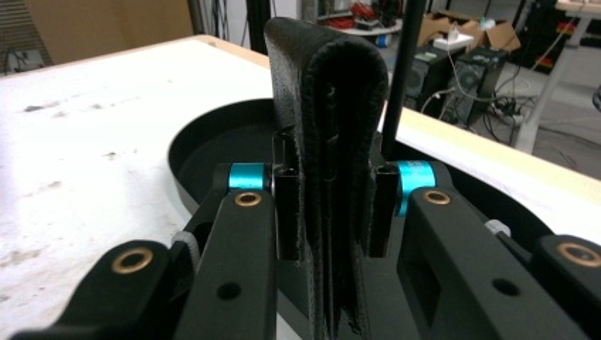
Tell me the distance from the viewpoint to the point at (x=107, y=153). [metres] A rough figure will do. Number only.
0.29
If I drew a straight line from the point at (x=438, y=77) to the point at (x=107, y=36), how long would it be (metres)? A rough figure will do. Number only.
1.65
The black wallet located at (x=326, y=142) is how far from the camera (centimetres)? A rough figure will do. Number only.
8
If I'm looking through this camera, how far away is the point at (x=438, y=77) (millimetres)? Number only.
1437
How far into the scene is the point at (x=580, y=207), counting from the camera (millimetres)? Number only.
237
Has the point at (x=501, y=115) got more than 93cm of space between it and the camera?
Yes
